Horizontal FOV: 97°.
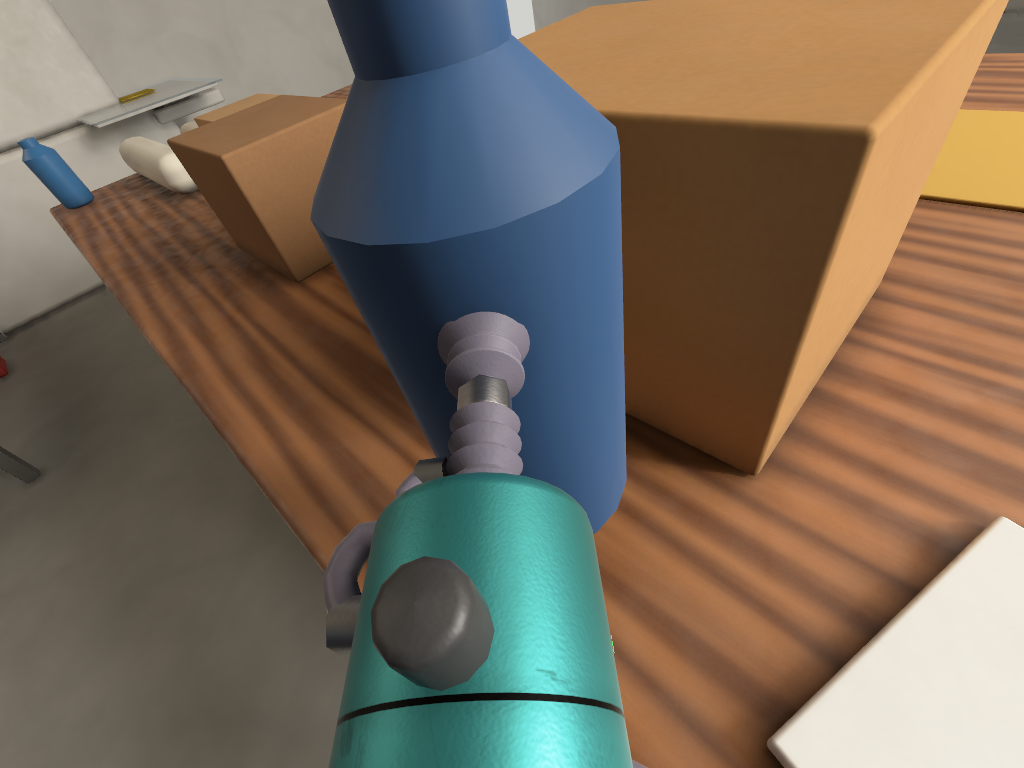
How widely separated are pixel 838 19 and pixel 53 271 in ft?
13.376

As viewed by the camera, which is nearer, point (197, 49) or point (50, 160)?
point (50, 160)

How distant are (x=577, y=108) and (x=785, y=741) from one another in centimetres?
31.8

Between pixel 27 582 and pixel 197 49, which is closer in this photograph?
pixel 27 582

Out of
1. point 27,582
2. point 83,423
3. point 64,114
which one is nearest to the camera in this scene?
point 27,582

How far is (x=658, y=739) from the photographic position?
0.266 meters

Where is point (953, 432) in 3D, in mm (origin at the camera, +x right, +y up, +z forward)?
(350, -38, 361)

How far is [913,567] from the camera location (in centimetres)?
30.2

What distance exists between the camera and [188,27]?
11.712 ft

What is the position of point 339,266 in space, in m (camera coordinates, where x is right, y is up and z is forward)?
(-0.048, 0.033, 0.126)

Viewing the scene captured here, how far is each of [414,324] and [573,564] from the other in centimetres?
7.7

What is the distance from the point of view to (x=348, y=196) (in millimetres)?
109

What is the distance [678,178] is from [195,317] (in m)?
0.766

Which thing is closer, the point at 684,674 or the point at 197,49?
the point at 684,674

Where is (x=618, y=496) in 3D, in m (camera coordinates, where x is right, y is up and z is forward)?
(0.051, -0.054, 0.217)

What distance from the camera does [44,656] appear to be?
130.8 centimetres

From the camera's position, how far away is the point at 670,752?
0.857 ft

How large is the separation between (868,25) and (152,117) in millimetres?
3962

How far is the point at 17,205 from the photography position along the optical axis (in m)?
2.666

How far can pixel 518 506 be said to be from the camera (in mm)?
68

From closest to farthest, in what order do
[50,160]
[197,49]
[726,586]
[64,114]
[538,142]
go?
[538,142], [726,586], [50,160], [64,114], [197,49]

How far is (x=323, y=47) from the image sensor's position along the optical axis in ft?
14.029

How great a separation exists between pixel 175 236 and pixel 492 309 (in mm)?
1196
